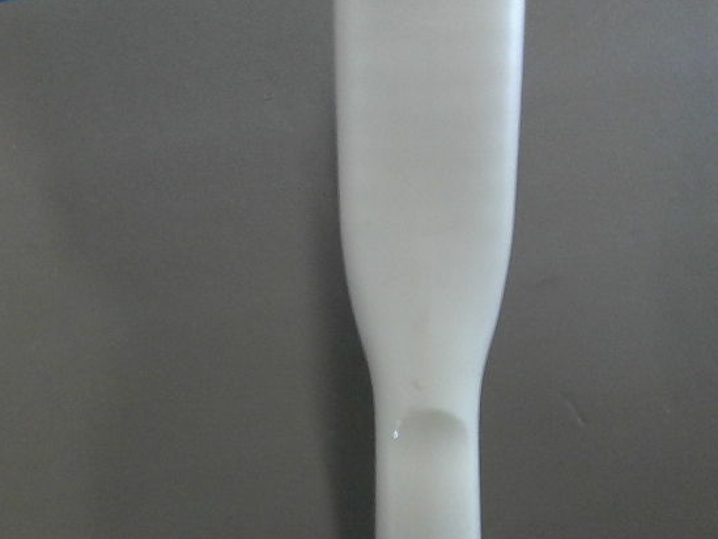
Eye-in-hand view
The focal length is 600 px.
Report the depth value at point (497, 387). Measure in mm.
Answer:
296mm
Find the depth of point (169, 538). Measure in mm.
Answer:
297mm
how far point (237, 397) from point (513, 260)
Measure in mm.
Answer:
149mm
